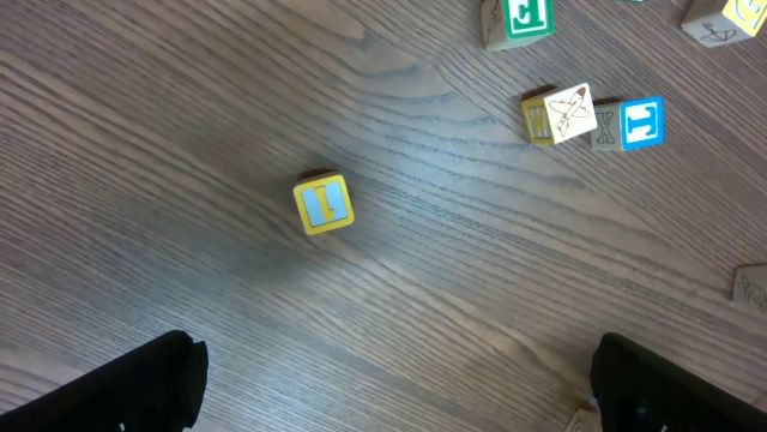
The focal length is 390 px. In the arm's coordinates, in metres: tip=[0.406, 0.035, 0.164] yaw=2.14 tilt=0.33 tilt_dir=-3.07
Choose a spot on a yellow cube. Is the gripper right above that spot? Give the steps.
Yellow cube: pixel (320, 192)
Spot straight below the gripper: (342, 225)
Offset right in the picture ≈ -0.015 m
Offset up in the picture ≈ 0.025 m
Picture right, in the arm's axes = (cos(yaw), sin(yaw)) = (cos(2.14), sin(2.14)) = (-0.539, 0.842)
Picture up, in the arm's axes = (-sin(yaw), cos(yaw)) = (-0.842, -0.539)
Move = offset right × picture right + offset up × picture up = -0.015 × (-0.539, 0.842) + 0.025 × (-0.842, -0.539) = (-0.013, -0.026) m
New position = tip + move = (0.406, 0.035) + (-0.013, -0.026) = (0.393, 0.009) m
Distance to move = √((-0.013)² + (-0.026)²) = 0.029 m
Lined up (within 0.02 m)? 0.029 ≥ 0.02, so no
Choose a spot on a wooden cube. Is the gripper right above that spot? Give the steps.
Wooden cube: pixel (518, 19)
Spot straight below the gripper: (342, 225)
Offset right in the picture ≈ 0.099 m
Offset up in the picture ≈ 0.124 m
Picture right, in the arm's axes = (cos(yaw), sin(yaw)) = (cos(2.14), sin(2.14)) = (-0.539, 0.842)
Picture up, in the arm's axes = (-sin(yaw), cos(yaw)) = (-0.842, -0.539)
Move = offset right × picture right + offset up × picture up = 0.099 × (-0.539, 0.842) + 0.124 × (-0.842, -0.539) = (-0.158, 0.017) m
New position = tip + move = (0.406, 0.035) + (-0.158, 0.017) = (0.248, 0.052) m
Distance to move = √((-0.158)² + 0.017²) = 0.159 m
Lined up (within 0.02 m)? 0.159 ≥ 0.02, so no
